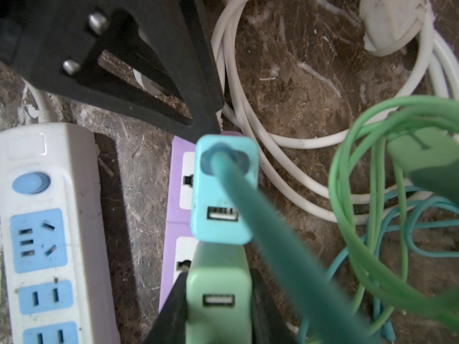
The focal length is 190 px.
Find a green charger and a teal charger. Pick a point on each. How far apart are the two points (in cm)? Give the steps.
Green charger: at (218, 324), depth ≈ 7.3 cm
Teal charger: at (218, 225), depth ≈ 7.5 cm
Offset across the image ≈ 3.4 cm
Depth offset = 7.5 - 7.3 = 0.2 cm
Straight-line distance = √(offset across the image² + depth offset²) = √(3.4² + 0.2²) = 3.4 cm
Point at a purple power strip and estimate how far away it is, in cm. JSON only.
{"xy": [177, 218], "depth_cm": 11.9}
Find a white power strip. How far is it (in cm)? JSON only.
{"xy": [61, 302], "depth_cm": 12.0}
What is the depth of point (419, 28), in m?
0.126
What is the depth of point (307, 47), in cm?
15.5
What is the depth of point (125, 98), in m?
0.088
